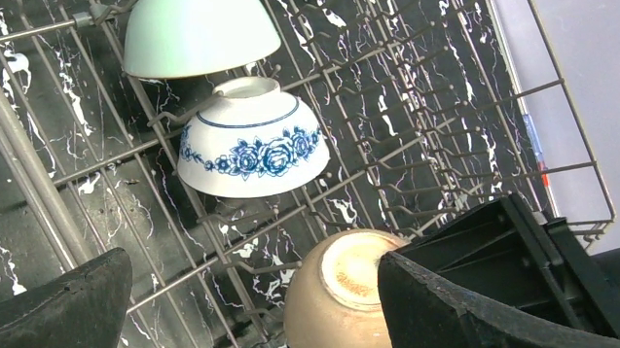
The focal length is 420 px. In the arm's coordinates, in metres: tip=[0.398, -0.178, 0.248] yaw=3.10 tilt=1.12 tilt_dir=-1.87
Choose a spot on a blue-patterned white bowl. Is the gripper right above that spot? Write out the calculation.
Blue-patterned white bowl: pixel (254, 153)
Going straight down, the gripper lands at: (123, 272)
Error right in the picture ≈ 0.053 m
Error up in the picture ≈ 0.075 m
Picture right, in the arm's axes = (cos(yaw), sin(yaw)) = (cos(3.10), sin(3.10)) = (-0.999, 0.042)
Picture up, in the arm's axes = (-sin(yaw), cos(yaw)) = (-0.042, -0.999)
Move = error right × picture right + error up × picture up = 0.053 × (-0.999, 0.042) + 0.075 × (-0.042, -0.999) = (-0.056, -0.073) m
Goal = tip + move = (0.398, -0.178) + (-0.056, -0.073) = (0.342, -0.251) m
Distance to move = √((-0.056)² + (-0.073)²) = 0.092 m
Lined up (within 0.02 m)? 0.092 ≥ 0.02, so no
